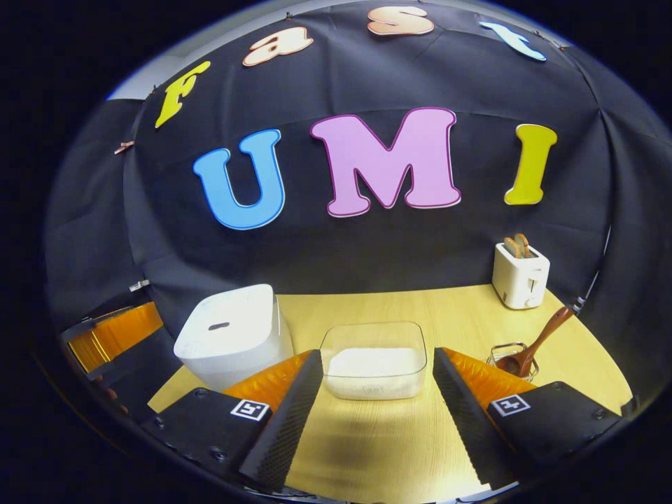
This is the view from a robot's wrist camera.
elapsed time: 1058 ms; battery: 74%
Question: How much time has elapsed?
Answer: 1058 ms

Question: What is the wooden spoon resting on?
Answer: The wooden spoon is resting on a small wire rack on the table.

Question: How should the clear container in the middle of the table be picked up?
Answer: Grip it gently by its sides and keep it level so nothing inside spills.

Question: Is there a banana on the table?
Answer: No, there isn't.

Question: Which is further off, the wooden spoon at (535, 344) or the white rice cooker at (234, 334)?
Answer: white rice cooker

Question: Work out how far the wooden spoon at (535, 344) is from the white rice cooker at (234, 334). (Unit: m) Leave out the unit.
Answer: 0.509

